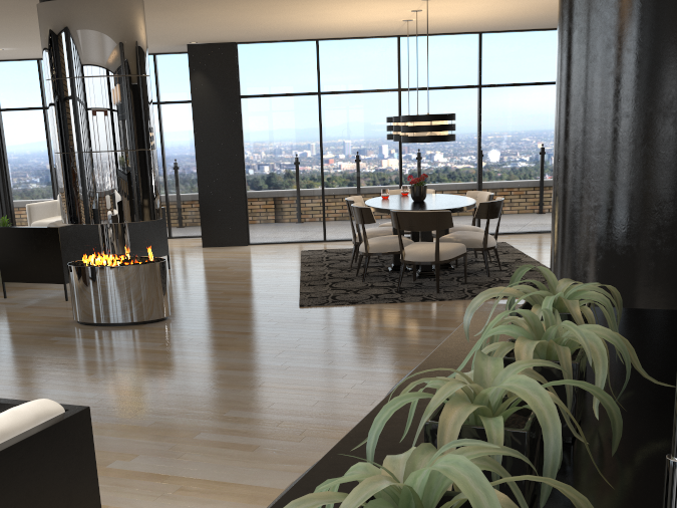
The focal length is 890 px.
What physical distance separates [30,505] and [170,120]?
1155 centimetres

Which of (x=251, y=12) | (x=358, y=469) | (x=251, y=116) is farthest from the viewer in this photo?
(x=251, y=116)

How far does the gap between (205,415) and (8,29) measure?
20.7 feet

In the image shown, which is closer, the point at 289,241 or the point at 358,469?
the point at 358,469

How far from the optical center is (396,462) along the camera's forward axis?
3.38 ft

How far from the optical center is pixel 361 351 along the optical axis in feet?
21.4

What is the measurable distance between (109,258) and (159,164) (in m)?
6.33

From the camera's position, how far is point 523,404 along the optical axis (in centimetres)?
135

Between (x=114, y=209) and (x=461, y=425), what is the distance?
6.69 m

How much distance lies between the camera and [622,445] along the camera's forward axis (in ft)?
5.06

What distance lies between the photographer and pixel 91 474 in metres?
2.94

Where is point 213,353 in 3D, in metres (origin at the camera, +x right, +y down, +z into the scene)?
(-0.94, 0.75, 6.61)

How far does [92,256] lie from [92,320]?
1.85ft

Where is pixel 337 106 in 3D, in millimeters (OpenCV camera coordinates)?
(-19, -2001, 12600)

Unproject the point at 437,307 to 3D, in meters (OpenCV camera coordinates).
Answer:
(0.89, 0.49, 8.00)

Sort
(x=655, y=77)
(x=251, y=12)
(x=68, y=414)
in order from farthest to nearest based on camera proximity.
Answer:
(x=251, y=12) → (x=655, y=77) → (x=68, y=414)

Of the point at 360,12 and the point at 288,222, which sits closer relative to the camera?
the point at 360,12

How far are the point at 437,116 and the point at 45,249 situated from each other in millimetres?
4110

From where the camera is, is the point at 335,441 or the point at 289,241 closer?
the point at 335,441

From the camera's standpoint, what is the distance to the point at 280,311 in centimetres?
807

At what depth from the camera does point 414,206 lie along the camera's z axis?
937 centimetres

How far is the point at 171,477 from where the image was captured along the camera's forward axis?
13.8 ft

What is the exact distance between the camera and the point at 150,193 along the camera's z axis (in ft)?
25.1
